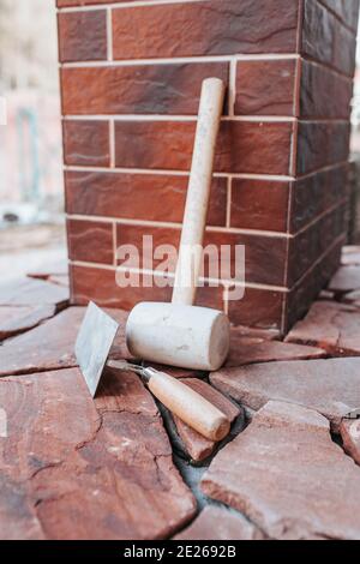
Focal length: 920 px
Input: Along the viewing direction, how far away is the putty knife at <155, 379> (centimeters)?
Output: approx. 98.1cm
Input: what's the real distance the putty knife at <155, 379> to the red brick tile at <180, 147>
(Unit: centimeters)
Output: approx. 33.3cm
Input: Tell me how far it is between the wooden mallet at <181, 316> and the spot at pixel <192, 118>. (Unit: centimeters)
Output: approx. 26.3cm
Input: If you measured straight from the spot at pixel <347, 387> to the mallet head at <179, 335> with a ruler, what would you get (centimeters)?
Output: approx. 19.7cm
